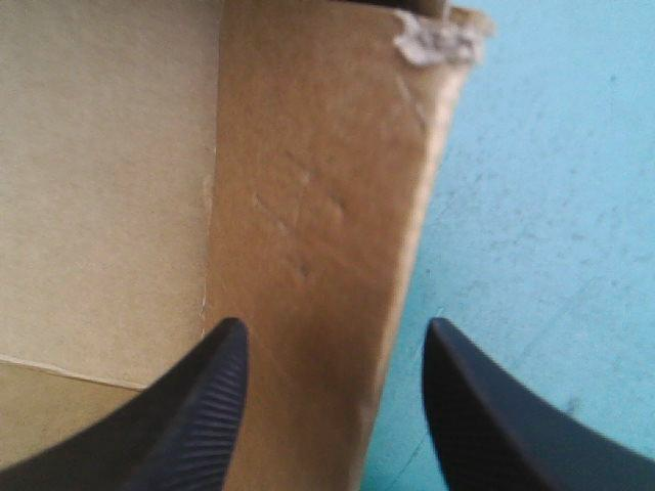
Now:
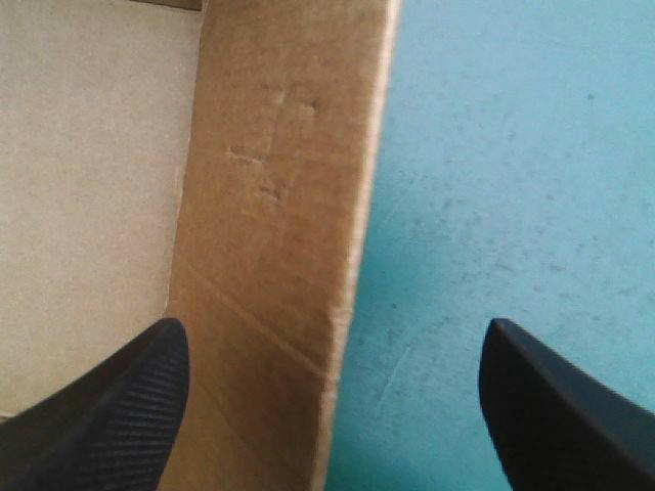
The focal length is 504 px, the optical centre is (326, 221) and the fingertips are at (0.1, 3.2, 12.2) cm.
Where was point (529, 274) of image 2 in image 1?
[553, 242]
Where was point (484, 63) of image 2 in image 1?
[517, 48]
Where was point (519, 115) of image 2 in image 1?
[546, 95]
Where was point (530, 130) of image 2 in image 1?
[557, 109]
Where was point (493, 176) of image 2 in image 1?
[522, 152]
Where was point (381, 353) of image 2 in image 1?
[415, 314]
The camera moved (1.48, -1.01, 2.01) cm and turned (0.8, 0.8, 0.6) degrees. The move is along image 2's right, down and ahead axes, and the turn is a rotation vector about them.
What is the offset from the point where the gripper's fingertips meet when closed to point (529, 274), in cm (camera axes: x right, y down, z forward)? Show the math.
Match in image 1: (553, 242)
Lens distortion: small
Corrected for the turn = (553, 242) rotated by (-0.8, -0.8, -0.6) degrees = (545, 247)
Shift in y = 247 − 274 = -27 px
Pixels from centre = 247 − 221 = 26 px
Depth = (focal length × move down − pixels from centre × move ahead) ÷ shift = (504 × (-1.01) − 26 × 2.01) ÷ (-27) = (-509.04 − 52.26) ÷ (-27) = -561.3 ÷ (-27) = 20.8 cm
Right of the camera = (x − centre x) × depth ÷ focal length = (529 − 326) × 20.8 ÷ 504 = 8.4 cm
Down from the camera = (y − centre y) × depth ÷ focal length = (274 − 221) × 20.8 ÷ 504 = 2.2 cm
From the fingertips = (right, down, depth) − fingertips = (8.4, 2.2, 20.8) − (0.1, 3.2, 12.2) = (8.3, -1.0, 8.6) cm
Between the fingers? no
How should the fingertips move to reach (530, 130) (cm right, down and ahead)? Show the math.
Match in image 1: (557, 109)
Lens distortion: small, but the parallax is too slight for a reliable depth
Depth ≈ 20.6 cm
Right of the camera = (x − centre x) × depth ÷ focal length = (530 − 326) × 20.6 ÷ 504 = 8.3 cm
Down from the camera = (y − centre y) × depth ÷ focal length = (130 − 221) × 20.6 ÷ 504 = -3.7 cm
From the fingertips = (right, down, depth) − fingertips = (8.3, -3.7, 20.6) − (0.1, 3.2, 12.2) = (8.2, -6.9, 8.4) cm
Between the fingers? no
